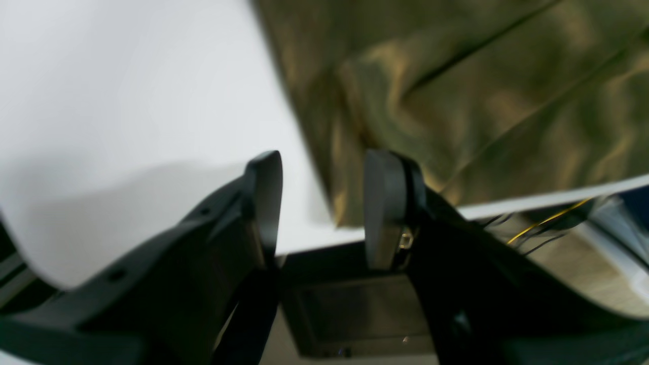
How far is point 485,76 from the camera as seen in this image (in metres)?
0.144

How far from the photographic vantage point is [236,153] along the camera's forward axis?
18.6cm

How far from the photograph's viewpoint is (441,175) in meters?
0.166

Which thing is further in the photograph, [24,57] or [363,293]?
[363,293]

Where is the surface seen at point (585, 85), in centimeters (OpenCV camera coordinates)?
(13.3, -5.2, 14.1)

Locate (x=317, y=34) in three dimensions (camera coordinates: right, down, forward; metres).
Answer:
(-0.007, -0.082, 0.149)

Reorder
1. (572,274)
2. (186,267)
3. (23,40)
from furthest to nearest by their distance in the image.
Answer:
(572,274) > (23,40) > (186,267)

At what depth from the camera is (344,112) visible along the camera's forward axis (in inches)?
6.28

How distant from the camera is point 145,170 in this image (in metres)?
0.210

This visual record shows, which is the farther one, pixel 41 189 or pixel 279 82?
pixel 41 189

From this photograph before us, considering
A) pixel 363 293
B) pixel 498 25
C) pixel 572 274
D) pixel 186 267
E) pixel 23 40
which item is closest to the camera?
pixel 186 267

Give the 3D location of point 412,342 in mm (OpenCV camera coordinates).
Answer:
(189, 359, 624)

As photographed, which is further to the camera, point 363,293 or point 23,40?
point 363,293

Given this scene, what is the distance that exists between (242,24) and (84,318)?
155mm

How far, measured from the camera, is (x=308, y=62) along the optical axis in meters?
0.155

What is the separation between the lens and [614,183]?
0.154 m

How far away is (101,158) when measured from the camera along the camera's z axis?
0.216 meters

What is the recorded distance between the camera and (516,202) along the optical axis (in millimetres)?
165

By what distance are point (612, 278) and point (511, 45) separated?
4.252 ft

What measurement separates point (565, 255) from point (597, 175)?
43.34 inches

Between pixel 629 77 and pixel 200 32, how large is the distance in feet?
0.760

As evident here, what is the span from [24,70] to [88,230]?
14.0cm

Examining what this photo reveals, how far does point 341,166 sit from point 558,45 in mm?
125
